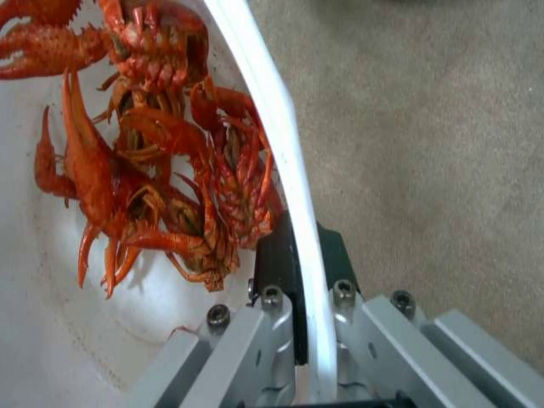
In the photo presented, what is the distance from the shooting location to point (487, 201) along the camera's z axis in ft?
1.983

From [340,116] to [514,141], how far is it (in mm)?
363

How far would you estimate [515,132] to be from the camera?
580 mm

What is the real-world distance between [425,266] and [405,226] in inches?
3.21

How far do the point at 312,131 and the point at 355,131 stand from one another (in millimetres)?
107

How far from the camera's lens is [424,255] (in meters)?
0.652

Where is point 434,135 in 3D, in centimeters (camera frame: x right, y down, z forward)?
(37.1, -11.8, 62.9)

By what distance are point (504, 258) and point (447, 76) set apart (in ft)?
1.057

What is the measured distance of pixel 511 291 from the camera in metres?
0.600

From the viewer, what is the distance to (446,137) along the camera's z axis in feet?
2.039

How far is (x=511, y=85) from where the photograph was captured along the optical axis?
0.575 metres

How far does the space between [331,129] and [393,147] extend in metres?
0.152

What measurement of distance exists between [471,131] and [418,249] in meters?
0.224

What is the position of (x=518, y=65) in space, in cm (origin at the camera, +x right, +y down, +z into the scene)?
(50.7, -21.6, 56.8)

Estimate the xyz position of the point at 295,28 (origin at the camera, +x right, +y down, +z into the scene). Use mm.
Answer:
(61, -339, 707)

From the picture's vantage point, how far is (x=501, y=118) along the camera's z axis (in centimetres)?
58.6

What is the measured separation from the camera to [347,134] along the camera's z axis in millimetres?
692

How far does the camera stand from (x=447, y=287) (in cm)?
64.1
